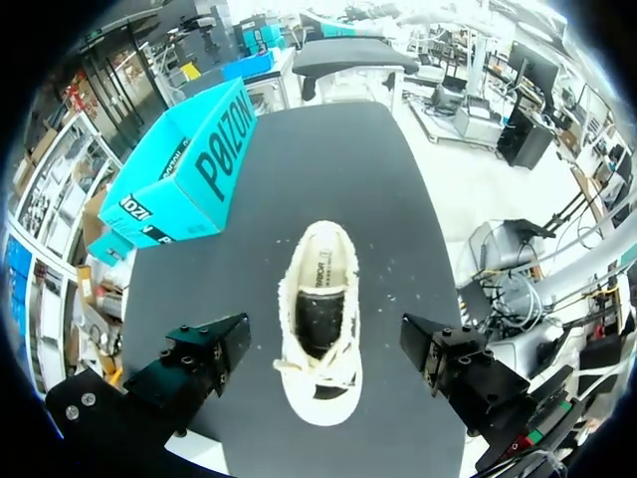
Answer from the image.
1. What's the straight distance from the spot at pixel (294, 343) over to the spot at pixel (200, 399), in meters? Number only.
0.146
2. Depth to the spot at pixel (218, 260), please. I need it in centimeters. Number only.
33.1
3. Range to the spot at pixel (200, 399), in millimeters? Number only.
47
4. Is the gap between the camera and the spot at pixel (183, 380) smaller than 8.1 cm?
yes
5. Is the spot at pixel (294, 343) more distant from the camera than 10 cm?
yes
